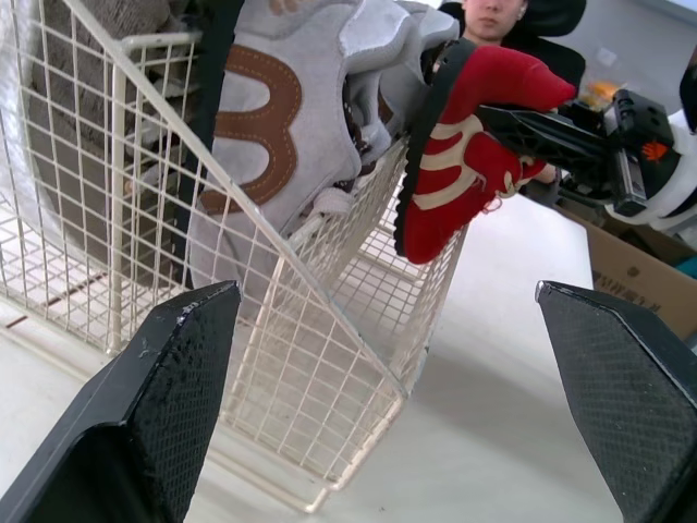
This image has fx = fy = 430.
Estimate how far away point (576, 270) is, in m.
0.575
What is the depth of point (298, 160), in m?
0.162
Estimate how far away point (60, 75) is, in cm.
14.7
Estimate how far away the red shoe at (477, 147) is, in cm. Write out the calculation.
Actual size ~ 14.2 cm
Endpoints: (426, 262), (519, 53)
Size in the image = sqrt((519 - 426)**2 + (262 - 53)**2) = 229 px
Distance from the camera = focal length * actual size / size in the image = 430 * 14.2 / 229 = 26.7 cm
